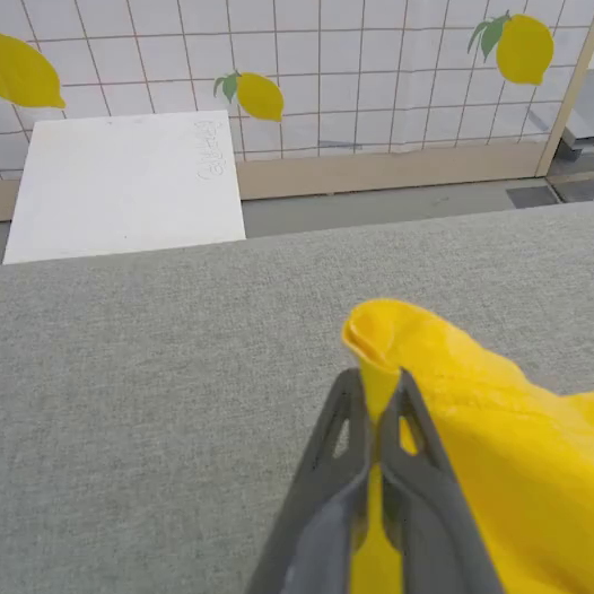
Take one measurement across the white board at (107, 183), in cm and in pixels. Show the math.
Real size ≈ 22.2 cm
Opposite edges: (19, 192), (234, 172)
Size in pixels = sqrt((234 - 19)^2 + (192 - 172)^2) = 216 px
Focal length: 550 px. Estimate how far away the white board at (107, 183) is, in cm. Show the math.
Depth = focal length * real size / size in pixels = 550 * 22.2 / 216 = 56.5 cm
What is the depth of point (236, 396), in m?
0.187
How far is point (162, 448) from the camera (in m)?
0.173
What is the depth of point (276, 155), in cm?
74.7
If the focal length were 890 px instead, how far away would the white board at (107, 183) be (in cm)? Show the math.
Depth = focal length * real size / size in pixels = 890 * 22.2 / 216 = 91.5 cm
